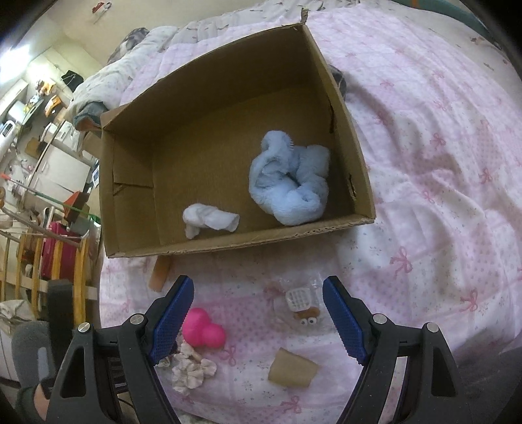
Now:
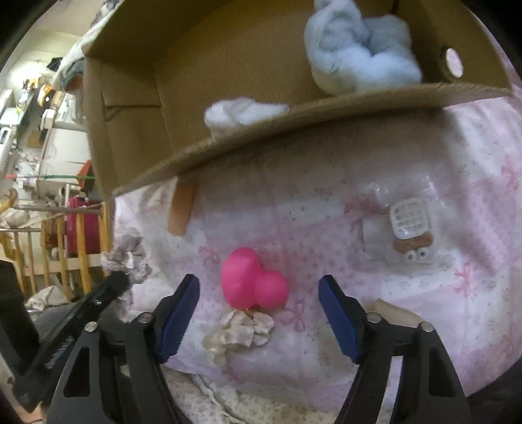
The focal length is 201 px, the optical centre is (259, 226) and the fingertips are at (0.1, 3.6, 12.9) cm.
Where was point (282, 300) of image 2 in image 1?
[221, 344]
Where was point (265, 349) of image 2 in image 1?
[208, 376]
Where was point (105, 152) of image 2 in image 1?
[110, 221]
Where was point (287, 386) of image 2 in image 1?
[224, 407]
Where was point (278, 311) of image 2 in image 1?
[218, 351]
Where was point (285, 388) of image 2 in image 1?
[223, 409]
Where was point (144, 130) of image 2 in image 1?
[139, 208]
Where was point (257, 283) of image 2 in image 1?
[204, 330]
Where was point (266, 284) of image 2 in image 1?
[210, 332]
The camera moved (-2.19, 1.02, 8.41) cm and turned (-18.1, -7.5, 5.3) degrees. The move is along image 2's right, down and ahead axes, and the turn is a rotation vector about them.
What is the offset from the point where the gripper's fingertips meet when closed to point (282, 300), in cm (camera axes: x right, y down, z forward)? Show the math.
Match in image 1: (221, 344)
Lens distortion: too large to triangulate
Depth ≈ 13.1 cm
Right of the camera ≈ 1.5 cm
Down from the camera ≈ 5.1 cm
Offset = (right, down, depth) - fingertips = (1.5, 5.1, 13.1) - (0.1, 3.6, 12.9) = (1.4, 1.5, 0.2) cm
Is that point where the fingertips would close? maybe
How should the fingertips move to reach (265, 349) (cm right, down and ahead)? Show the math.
Match in image 1: (208, 376)
Lens distortion: too large to triangulate
Depth ≈ 13.7 cm
Right of the camera ≈ 0.4 cm
Down from the camera ≈ 9.7 cm
Offset = (right, down, depth) - fingertips = (0.4, 9.7, 13.7) - (0.1, 3.6, 12.9) = (0.3, 6.1, 0.8) cm
Is that point where the fingertips would close? no
